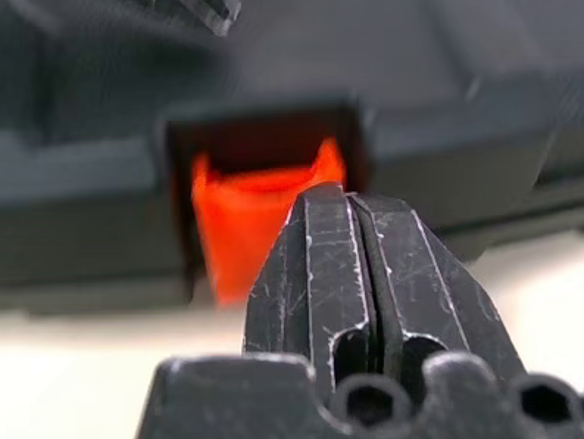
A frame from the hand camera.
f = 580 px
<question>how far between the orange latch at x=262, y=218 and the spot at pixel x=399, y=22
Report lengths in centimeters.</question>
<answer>5.8</answer>
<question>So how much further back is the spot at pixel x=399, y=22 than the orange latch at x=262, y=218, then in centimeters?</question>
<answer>2.2</answer>
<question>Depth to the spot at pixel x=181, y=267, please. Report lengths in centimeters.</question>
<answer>13.3</answer>
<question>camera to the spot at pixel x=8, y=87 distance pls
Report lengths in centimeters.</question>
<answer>11.7</answer>
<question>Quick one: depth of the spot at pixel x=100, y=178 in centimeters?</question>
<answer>11.0</answer>
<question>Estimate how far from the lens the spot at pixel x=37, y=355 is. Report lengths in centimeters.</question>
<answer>14.3</answer>
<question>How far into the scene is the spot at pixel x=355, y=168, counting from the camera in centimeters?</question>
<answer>11.0</answer>
